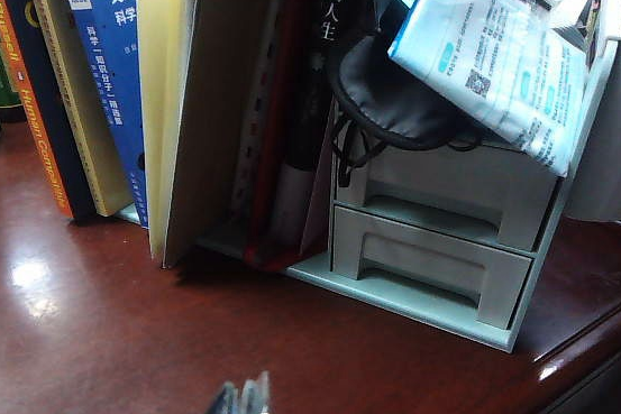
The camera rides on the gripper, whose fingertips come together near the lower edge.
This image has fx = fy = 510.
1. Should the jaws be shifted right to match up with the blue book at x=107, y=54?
no
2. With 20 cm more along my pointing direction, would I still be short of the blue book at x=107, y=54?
yes
